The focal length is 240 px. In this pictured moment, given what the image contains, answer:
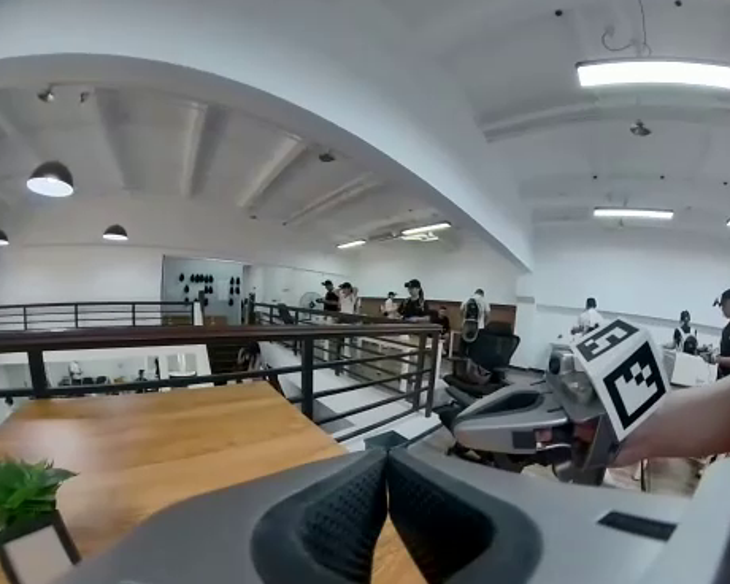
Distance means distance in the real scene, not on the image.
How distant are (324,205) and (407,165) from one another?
3.80m

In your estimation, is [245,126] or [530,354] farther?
[530,354]

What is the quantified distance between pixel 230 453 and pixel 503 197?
152.28 inches

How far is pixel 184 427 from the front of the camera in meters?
0.52

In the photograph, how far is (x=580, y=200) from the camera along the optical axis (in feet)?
9.73

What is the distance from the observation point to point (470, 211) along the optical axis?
7.575ft

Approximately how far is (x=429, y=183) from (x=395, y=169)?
31.7cm

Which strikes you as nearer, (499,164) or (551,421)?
(551,421)

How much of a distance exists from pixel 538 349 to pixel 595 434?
5.09 m

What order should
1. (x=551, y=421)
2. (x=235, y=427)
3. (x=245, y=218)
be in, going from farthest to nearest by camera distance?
(x=245, y=218), (x=235, y=427), (x=551, y=421)

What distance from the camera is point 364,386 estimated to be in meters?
1.51

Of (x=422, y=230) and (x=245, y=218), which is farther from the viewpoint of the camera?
(x=245, y=218)

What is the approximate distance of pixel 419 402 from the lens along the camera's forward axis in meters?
2.10

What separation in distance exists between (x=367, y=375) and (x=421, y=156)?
2359mm

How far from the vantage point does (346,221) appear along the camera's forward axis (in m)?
6.05

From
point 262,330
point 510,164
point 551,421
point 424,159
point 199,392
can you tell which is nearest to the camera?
point 551,421

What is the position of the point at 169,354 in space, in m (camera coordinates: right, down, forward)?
(-4.123, 1.147, 4.167)

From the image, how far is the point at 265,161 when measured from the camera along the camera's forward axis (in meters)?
4.04

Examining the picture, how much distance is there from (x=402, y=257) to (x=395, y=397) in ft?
16.43

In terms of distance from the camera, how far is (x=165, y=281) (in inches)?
202.30

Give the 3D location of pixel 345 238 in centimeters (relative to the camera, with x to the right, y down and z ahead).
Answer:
(-55.3, -148.5, 670.5)

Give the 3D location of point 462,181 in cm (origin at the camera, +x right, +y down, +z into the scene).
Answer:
(94.4, -112.5, 222.7)

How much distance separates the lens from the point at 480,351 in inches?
93.23
